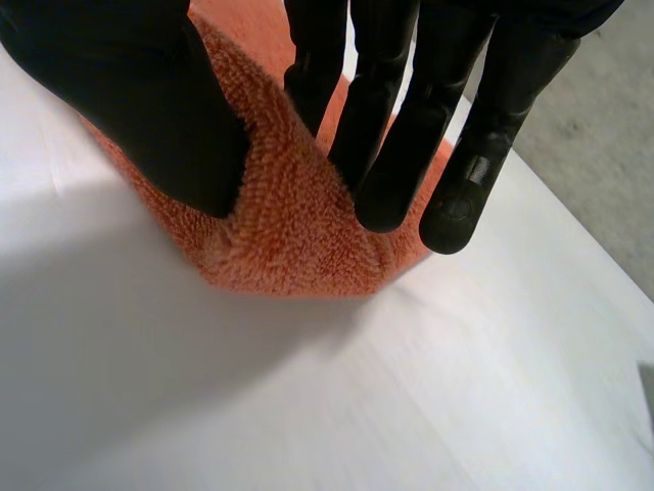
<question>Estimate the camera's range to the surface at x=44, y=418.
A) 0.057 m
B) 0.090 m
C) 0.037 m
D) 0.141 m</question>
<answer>B)</answer>
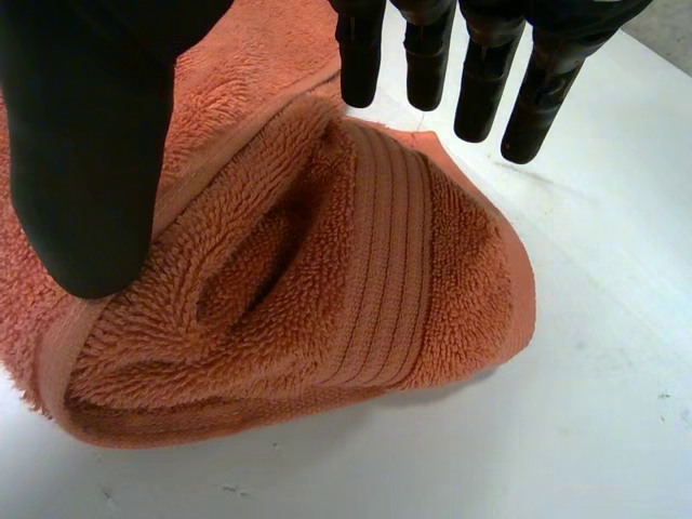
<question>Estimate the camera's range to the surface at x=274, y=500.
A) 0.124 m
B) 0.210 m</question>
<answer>A)</answer>
